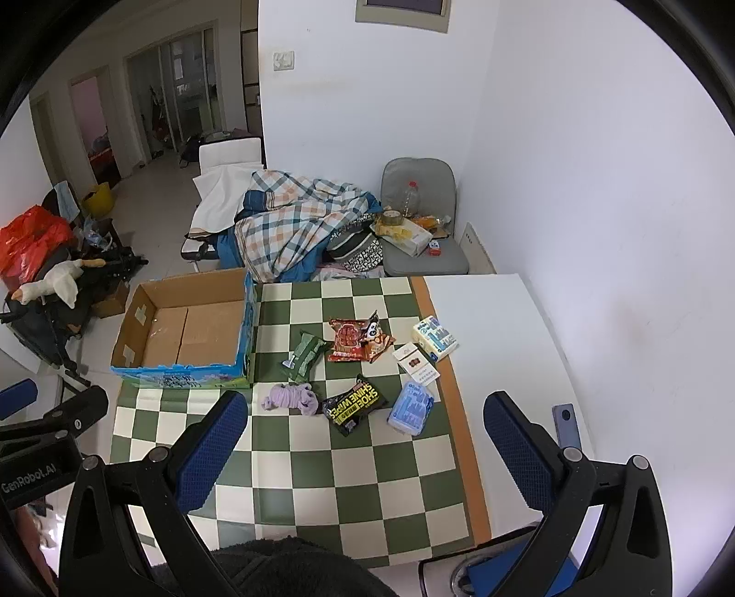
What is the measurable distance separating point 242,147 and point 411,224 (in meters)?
1.003

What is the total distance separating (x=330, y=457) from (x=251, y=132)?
4197 millimetres

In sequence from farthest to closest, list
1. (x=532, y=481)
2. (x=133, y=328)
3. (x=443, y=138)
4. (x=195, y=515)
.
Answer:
(x=443, y=138) → (x=133, y=328) → (x=195, y=515) → (x=532, y=481)

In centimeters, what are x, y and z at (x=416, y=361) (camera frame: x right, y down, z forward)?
(11.7, 11.2, 62.7)

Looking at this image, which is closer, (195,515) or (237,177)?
(195,515)

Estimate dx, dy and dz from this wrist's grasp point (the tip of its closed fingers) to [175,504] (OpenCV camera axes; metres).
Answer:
(-0.049, 0.013, -0.082)

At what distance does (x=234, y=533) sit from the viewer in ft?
1.226

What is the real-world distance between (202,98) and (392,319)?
445.3 cm

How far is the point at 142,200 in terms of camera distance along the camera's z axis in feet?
7.969

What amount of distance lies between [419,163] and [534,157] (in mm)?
638

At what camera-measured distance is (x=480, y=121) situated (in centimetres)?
100.3

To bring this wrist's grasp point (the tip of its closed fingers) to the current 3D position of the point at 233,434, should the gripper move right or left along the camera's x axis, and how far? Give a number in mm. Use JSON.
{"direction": "left", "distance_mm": 52}

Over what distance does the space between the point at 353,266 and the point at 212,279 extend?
77.3 centimetres

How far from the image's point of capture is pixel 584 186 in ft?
1.750

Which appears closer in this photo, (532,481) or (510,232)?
(532,481)

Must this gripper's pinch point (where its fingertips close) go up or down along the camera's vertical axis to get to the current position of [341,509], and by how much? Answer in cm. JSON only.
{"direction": "down", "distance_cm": 32.8}

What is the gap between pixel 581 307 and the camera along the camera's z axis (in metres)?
0.604

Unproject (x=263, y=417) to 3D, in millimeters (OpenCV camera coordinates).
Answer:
(-209, 218, 532)

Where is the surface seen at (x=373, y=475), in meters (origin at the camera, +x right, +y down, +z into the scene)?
(0.017, 0.310, 0.476)

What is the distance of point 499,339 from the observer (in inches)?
27.09

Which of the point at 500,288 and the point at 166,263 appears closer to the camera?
the point at 500,288

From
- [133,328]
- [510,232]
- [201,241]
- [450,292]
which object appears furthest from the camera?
[201,241]

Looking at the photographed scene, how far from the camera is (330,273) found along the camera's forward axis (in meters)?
1.312

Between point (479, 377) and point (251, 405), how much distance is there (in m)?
0.516

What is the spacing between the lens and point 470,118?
3.429 feet

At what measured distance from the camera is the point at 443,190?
51.97 inches

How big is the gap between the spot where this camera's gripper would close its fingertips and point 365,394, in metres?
0.444
